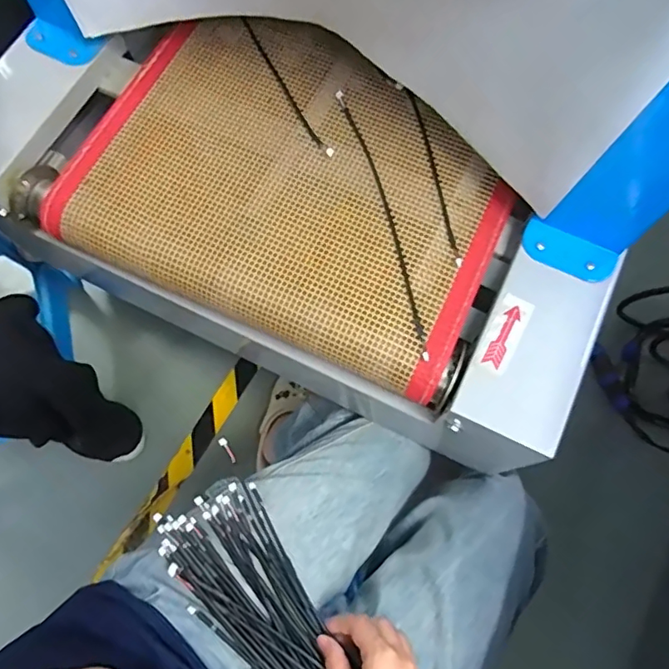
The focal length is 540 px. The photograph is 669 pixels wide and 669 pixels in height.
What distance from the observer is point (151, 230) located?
49.8 cm

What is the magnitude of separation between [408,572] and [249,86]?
49.6 cm

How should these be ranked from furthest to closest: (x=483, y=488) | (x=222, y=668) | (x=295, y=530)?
(x=483, y=488) > (x=295, y=530) > (x=222, y=668)

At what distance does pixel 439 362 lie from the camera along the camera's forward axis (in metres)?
0.444

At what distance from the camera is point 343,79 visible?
53.0 centimetres

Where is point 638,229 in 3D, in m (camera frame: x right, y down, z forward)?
(0.241, -0.083, 0.424)

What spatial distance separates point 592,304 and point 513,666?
0.811 meters

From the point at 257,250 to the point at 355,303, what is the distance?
0.105m

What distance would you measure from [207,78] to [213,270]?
0.663 feet

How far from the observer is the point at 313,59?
0.541 meters

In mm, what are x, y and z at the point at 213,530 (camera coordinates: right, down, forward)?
(-107, 174, 475)

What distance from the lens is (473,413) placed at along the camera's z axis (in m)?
0.418

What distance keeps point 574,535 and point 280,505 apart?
73.8 centimetres

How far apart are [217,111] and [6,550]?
3.267 ft

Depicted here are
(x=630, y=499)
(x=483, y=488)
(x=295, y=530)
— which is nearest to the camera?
(x=295, y=530)

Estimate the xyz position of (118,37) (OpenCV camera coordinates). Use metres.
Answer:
(-0.213, -0.293, 0.528)

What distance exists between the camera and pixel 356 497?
0.531m

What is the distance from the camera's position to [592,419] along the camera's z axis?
3.370 ft

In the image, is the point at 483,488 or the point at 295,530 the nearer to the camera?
the point at 295,530

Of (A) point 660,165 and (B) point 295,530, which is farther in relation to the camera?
(B) point 295,530

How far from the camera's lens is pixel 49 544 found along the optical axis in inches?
41.70

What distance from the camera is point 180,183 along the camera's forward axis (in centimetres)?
50.6
